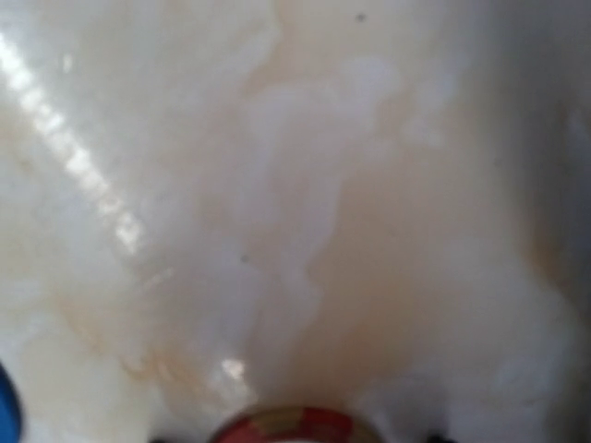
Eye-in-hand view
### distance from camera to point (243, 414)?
89 millimetres

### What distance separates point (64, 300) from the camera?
80 millimetres

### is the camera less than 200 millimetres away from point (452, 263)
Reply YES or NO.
YES

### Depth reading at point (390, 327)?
82 millimetres

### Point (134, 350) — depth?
84 millimetres

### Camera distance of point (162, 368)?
85 millimetres

